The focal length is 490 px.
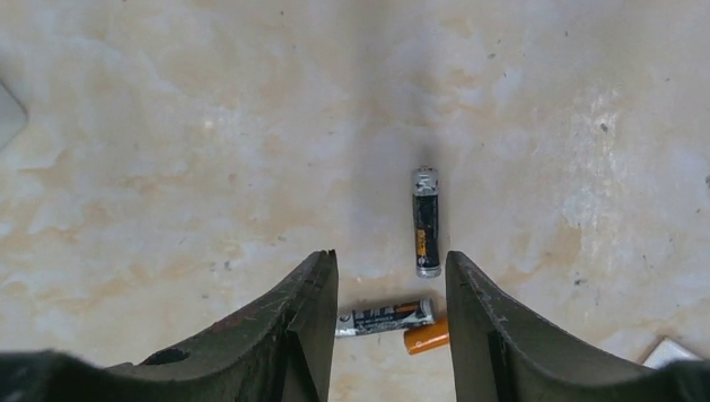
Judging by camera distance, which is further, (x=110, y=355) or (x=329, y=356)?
(x=110, y=355)

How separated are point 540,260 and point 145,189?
165mm

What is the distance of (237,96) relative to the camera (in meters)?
0.194

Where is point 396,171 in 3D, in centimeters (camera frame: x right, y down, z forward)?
(1.7, -1.2, 18.9)

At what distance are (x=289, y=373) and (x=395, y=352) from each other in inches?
5.21

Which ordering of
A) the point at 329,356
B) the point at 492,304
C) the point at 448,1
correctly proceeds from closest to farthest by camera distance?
the point at 492,304 → the point at 329,356 → the point at 448,1

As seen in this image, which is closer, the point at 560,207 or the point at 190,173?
the point at 560,207

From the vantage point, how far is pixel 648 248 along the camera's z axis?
17.6cm

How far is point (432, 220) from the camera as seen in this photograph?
182 millimetres

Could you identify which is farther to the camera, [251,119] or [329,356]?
[251,119]

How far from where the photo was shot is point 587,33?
0.162 metres

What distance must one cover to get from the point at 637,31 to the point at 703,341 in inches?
4.89

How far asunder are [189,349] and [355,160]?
4.76 inches

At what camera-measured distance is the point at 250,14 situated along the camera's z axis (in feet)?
0.606

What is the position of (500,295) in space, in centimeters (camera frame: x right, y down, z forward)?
(3.2, 2.0, 10.3)

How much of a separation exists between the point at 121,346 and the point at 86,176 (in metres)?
0.080

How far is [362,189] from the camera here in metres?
0.193

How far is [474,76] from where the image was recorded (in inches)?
6.84

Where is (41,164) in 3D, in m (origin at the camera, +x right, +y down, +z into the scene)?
(-0.133, -0.016, 0.220)

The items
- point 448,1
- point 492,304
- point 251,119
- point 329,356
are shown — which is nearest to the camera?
point 492,304

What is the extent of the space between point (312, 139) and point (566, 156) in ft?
0.317

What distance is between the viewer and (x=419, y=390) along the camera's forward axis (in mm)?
212

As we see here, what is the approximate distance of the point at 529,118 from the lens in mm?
173
